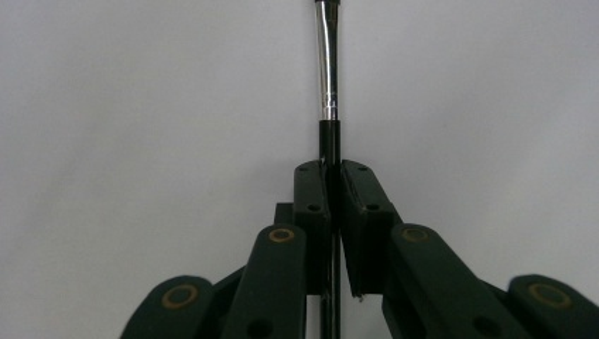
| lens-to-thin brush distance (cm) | 10.7 |
